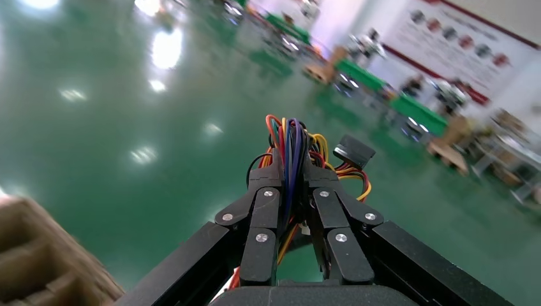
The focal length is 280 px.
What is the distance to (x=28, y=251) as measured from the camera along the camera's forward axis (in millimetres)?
439

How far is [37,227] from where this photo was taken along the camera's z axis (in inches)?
18.23

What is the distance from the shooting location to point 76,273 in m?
0.442

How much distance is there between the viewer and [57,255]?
0.456 metres

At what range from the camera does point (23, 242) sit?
1.595ft

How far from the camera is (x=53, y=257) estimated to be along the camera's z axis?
18.32 inches

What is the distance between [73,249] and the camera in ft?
1.437

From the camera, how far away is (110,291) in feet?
1.394
